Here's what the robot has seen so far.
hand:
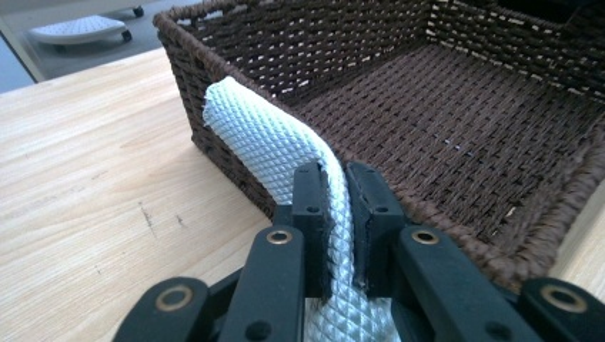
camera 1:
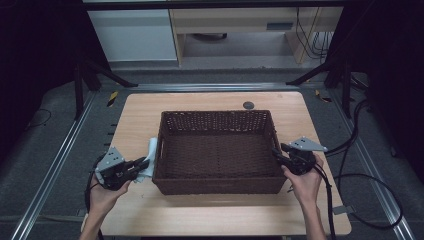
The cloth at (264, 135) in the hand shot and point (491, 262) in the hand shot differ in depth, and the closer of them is point (491, 262) in the hand shot.
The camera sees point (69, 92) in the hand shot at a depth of 37 cm.
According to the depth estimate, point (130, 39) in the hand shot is 171 cm from the camera.
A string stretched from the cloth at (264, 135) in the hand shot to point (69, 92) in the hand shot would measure 36 cm.
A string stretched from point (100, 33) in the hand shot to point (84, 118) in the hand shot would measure 165 cm.
